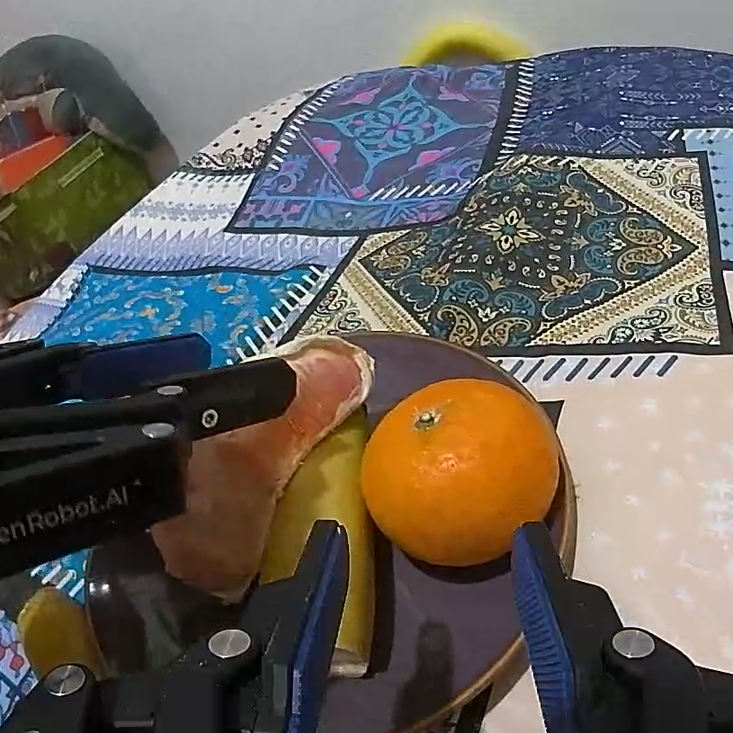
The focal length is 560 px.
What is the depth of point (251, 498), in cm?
17.4
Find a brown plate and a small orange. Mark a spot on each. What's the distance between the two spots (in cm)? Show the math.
Brown plate: at (449, 631), depth ~ 16.2 cm
Small orange: at (464, 460), depth ~ 15.9 cm
Gap across the image ~ 5.4 cm
Depth gap = 16.2 - 15.9 = 0.3 cm
Distance = sqrt(gap across the image**2 + depth gap**2) = sqrt(5.4**2 + 0.3**2) = 5.4 cm
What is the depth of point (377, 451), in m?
0.177
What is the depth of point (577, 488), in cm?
19.4
